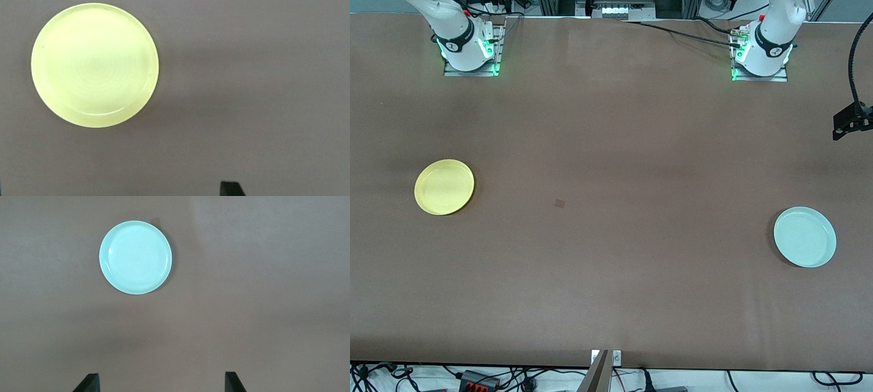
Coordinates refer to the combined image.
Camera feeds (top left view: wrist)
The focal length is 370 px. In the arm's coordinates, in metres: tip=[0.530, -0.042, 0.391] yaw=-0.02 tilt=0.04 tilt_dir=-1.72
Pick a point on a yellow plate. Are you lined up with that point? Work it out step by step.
Yellow plate: at (95, 64)
Spot straight below the gripper: (129, 52)
Offset right in the picture ≈ -0.051 m
Offset up in the picture ≈ -0.017 m
Picture right, in the arm's axes = (cos(yaw), sin(yaw)) = (cos(-0.02), sin(-0.02)) = (1.000, -0.020)
Picture up, in the arm's axes = (-sin(yaw), cos(yaw)) = (0.020, 1.000)
Move = offset right × picture right + offset up × picture up = -0.051 × (1.000, -0.020) + (-0.017) × (0.020, 1.000) = (-0.051, -0.016) m
Goal = tip + move = (0.530, -0.042) + (-0.051, -0.016) = (0.479, -0.058) m
Length of the move = √((-0.051)² + (-0.016)²) = 0.053 m
Lined up (within 0.02 m)? 0.053 ≥ 0.02, so no
